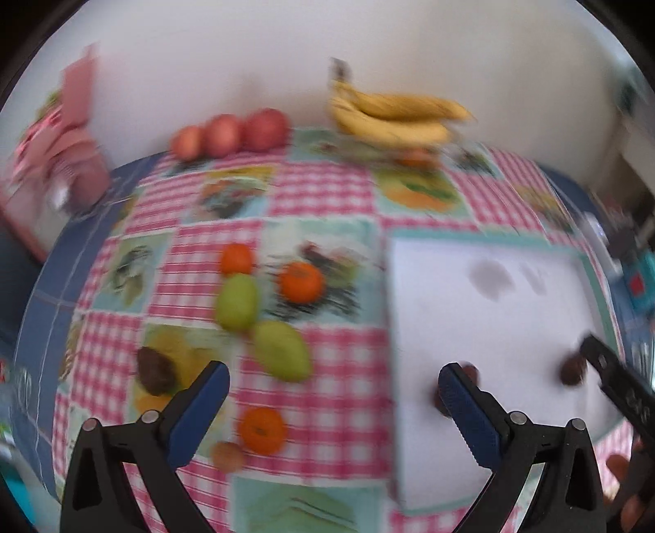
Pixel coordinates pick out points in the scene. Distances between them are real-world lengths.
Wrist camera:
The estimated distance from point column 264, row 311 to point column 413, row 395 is 14.4 cm.
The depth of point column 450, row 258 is 23.5 cm.
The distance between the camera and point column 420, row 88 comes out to 34.2 cm.
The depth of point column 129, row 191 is 36.4 cm.
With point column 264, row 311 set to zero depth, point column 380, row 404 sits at -4.9 cm.
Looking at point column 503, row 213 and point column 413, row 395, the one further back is point column 503, row 213.
